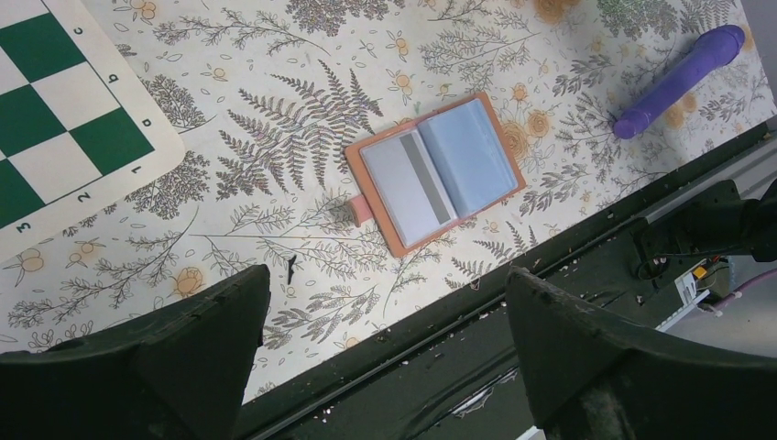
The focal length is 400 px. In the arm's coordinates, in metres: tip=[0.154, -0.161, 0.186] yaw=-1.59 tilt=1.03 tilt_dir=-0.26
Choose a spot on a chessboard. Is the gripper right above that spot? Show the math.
Chessboard: at (90, 139)
Going straight down, the gripper lands at: (306, 270)
Gap right in the picture ≈ -0.151 m
Gap up in the picture ≈ 0.090 m
Picture right, in the arm's axes = (cos(yaw), sin(yaw)) = (cos(-1.59), sin(-1.59)) = (-0.019, -1.000)
Picture up, in the arm's axes = (-sin(yaw), cos(yaw)) = (1.000, -0.019)
Move = gap right × picture right + gap up × picture up = -0.151 × (-0.019, -1.000) + 0.090 × (1.000, -0.019) = (0.093, 0.149) m
New position = tip + move = (0.154, -0.161) + (0.093, 0.149) = (0.247, -0.012) m
Distance to move = √(0.093² + 0.149²) = 0.176 m
Lined up (within 0.02 m)? 0.176 ≥ 0.02, so no
